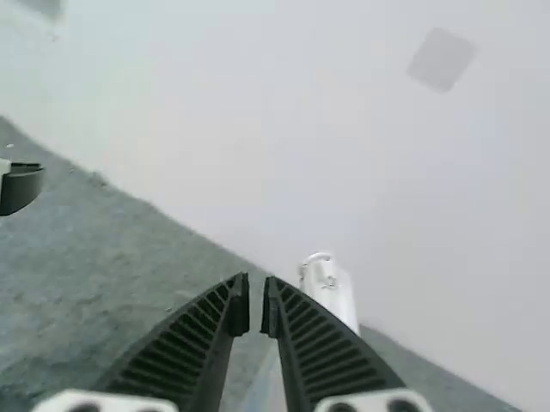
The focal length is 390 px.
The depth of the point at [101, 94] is 0.608 metres.
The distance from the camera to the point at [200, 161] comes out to 0.593 metres.
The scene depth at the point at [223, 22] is 0.521 metres.
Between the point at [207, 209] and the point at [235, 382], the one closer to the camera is the point at [235, 382].
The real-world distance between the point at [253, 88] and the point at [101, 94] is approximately 0.253 metres.
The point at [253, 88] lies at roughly 0.537 metres from the camera.
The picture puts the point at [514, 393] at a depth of 0.539 metres.
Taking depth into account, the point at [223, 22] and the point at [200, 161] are 0.198 metres apart.
